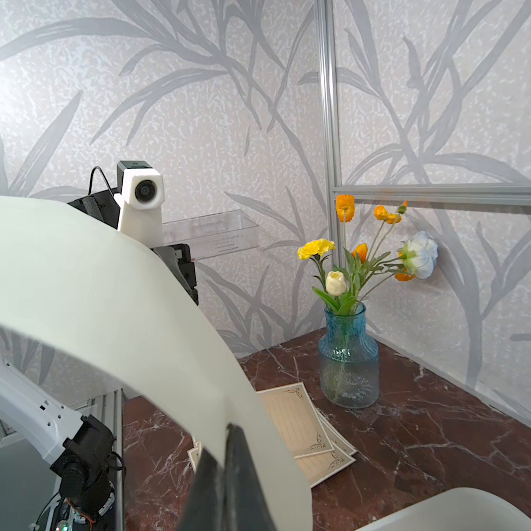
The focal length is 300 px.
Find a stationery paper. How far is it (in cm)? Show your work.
Location: (290, 408)
Edge pixels: (279, 387), (312, 455)
Span in pixels = sqrt((312 - 279)^2 + (455 - 387)^2) = 76 px
True span: about 16.9 cm
Distance from the camera = focal length * true span / span in pixels = 300 * 16.9 / 76 = 66.7 cm
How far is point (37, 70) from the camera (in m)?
0.635
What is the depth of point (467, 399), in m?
0.606
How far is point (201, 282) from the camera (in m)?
0.850
